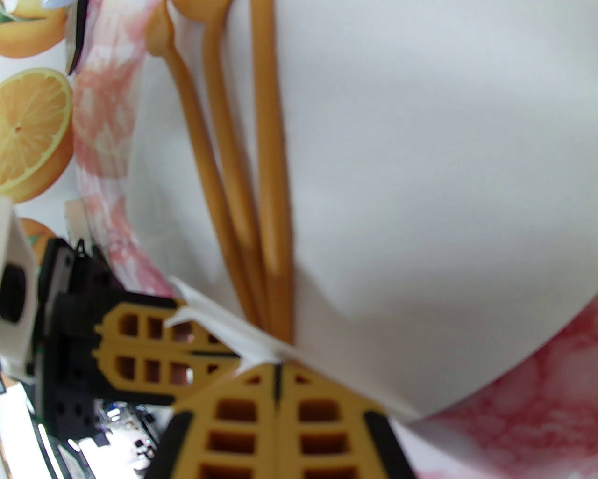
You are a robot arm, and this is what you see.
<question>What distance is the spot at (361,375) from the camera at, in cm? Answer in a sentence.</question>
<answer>Measured from the camera, the spot at (361,375) is 9 centimetres away.</answer>
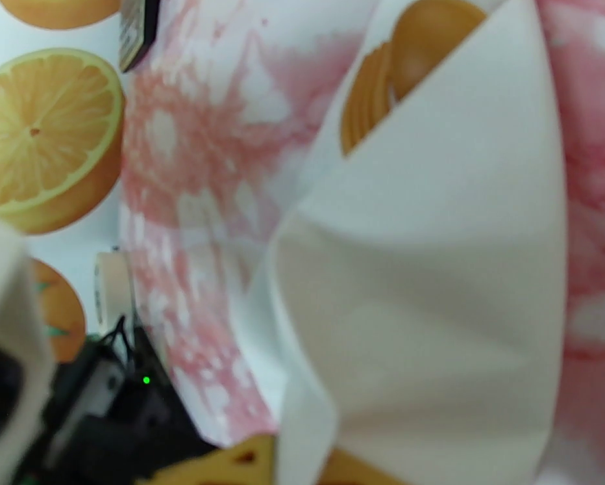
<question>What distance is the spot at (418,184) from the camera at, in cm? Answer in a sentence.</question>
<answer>Measured from the camera, the spot at (418,184) is 10 centimetres away.</answer>
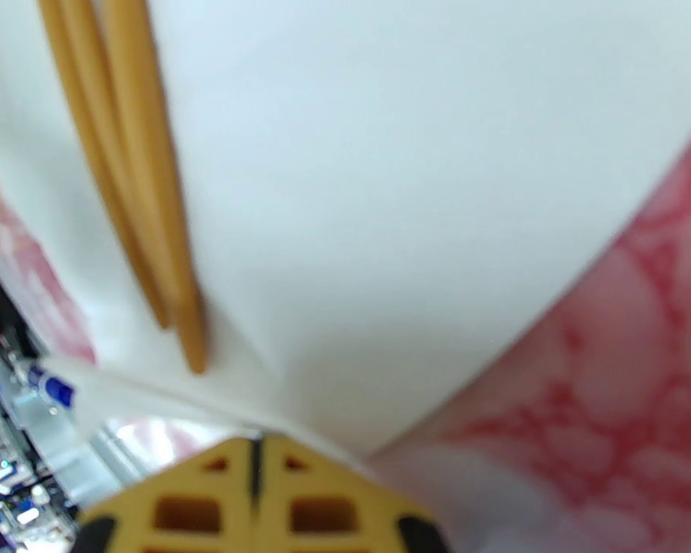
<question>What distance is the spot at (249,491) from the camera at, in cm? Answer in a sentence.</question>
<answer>Measured from the camera, the spot at (249,491) is 7 centimetres away.</answer>
